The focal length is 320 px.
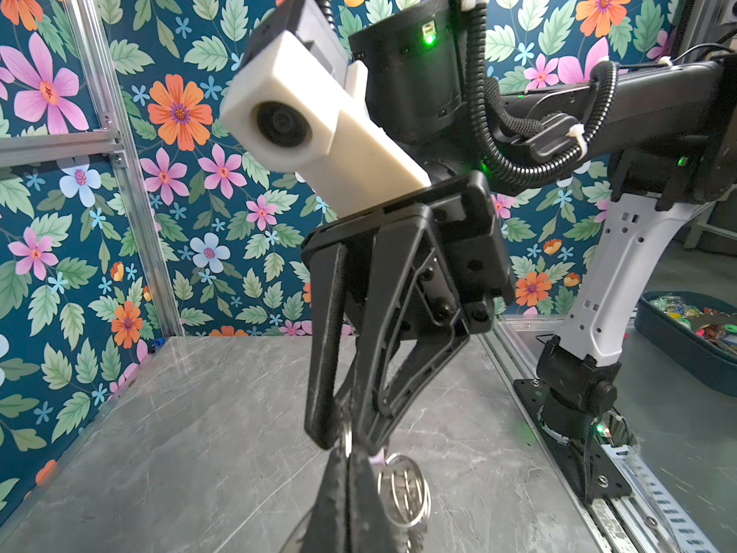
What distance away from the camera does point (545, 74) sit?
0.600 meters

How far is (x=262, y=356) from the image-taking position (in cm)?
65.2

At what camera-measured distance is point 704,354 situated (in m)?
0.594

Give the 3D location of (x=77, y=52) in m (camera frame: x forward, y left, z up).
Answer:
(0.516, 0.490, 0.353)

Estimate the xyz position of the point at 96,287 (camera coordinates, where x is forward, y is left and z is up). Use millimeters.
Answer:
(545, 489, -19)

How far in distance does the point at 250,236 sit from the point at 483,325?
0.628 meters

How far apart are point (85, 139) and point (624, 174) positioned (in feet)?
2.462

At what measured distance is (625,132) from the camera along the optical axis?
25.6 cm

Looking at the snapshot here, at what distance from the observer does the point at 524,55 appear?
23.05 inches

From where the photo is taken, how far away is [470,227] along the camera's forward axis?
0.148 metres

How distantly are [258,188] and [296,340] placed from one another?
12.40 inches

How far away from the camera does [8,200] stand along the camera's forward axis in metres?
0.404

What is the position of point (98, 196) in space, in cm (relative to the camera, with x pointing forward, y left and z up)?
(55.6, 49.1, 13.7)

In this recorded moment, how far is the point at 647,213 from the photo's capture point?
36.0 cm

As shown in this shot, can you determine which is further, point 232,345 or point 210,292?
point 210,292

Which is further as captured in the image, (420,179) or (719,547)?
(719,547)

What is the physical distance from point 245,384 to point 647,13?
918 millimetres

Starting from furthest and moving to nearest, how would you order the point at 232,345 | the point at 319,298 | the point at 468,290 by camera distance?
the point at 232,345 > the point at 468,290 > the point at 319,298

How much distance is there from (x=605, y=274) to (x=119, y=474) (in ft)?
2.257

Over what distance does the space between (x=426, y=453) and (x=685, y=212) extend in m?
0.410

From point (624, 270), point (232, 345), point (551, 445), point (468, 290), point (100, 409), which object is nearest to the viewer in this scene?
point (468, 290)

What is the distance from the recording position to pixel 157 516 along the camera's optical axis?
382 millimetres

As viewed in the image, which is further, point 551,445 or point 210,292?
point 210,292
